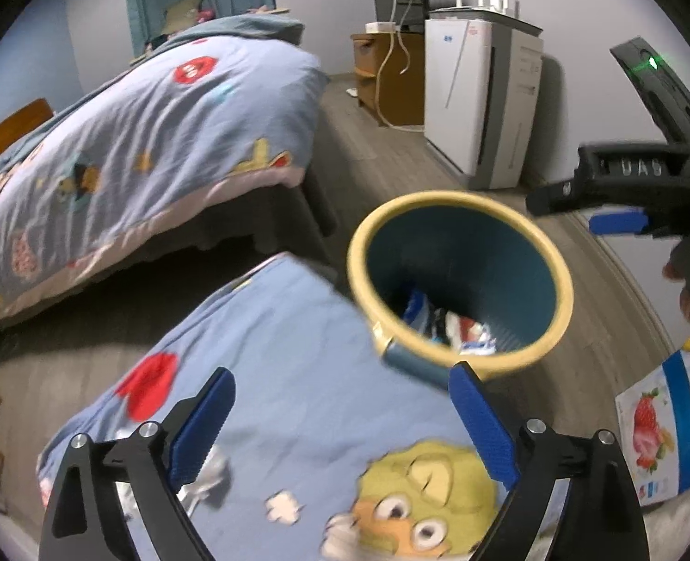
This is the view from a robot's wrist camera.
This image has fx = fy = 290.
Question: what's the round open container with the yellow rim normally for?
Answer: It's a bin, used for holding trash.

Question: Looking at this photo, is the spot at (367, 256) or the spot at (478, 463) farther from where the picture was taken?
Answer: The spot at (367, 256).

Question: As seen in the photo, which lies farther from the camera: the spot at (403, 447) or the quilt at pixel (269, 355)?
Answer: The quilt at pixel (269, 355).

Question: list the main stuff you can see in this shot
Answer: A bed with a cartoon-print cover, a patterned blue cloth, a bin with some trash in it, a white appliance, a brown cabinet, a strawberry-print package and black gripper parts with blue pads.

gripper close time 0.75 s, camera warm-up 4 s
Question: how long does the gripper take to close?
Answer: 0.75 s

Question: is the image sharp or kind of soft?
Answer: It's fairly soft, with blurred detail across much of the scene.

